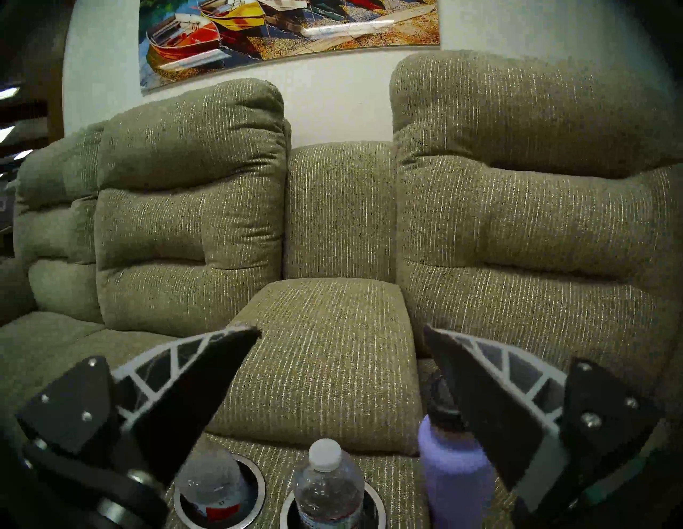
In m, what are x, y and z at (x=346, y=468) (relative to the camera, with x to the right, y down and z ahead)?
(0.007, 0.175, 0.197)

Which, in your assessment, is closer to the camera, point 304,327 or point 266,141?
point 304,327

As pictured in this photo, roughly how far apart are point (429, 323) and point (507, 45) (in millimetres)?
935

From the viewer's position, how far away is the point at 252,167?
59.4cm

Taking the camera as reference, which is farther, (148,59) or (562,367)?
(148,59)

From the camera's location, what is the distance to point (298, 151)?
2.339 feet

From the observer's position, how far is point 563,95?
366 millimetres

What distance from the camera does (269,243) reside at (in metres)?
0.626

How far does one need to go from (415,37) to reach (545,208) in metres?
0.725

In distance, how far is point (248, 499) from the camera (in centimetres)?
23.4

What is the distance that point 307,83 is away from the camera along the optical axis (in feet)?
2.783

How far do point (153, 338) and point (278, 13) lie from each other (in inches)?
43.55

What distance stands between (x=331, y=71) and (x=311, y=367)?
924 mm

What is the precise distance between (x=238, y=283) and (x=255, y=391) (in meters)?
0.334

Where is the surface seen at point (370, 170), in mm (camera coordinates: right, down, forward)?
(84, -226, 648)

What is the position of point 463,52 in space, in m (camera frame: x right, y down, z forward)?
(0.260, -0.428, 0.463)

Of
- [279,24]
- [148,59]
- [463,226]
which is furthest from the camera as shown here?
[148,59]

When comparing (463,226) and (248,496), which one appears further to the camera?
(463,226)

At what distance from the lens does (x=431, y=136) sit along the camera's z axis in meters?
0.504

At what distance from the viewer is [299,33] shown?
78.6 cm

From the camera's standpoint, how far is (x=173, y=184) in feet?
2.077

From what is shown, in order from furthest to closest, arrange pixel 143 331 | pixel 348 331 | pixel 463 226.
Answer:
pixel 143 331
pixel 463 226
pixel 348 331

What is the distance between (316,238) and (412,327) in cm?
31.7
